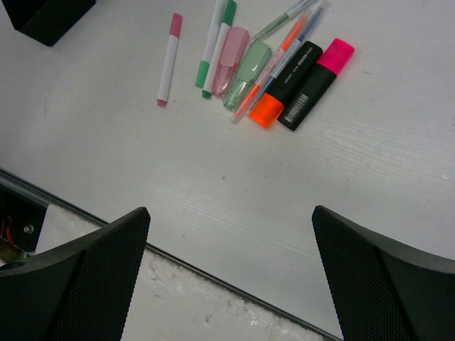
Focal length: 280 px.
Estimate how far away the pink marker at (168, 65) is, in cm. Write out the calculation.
Actual size: about 12.3 cm
Opposite edges: (161, 106), (178, 14)
Size in the image = sqrt((178 - 161)^2 + (106 - 14)^2) = 94 px
Distance = focal length * actual size / size in the image = 280 * 12.3 / 94 = 36.6 cm
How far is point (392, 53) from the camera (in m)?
0.286
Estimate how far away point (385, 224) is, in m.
0.279
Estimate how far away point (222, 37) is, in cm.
33.6
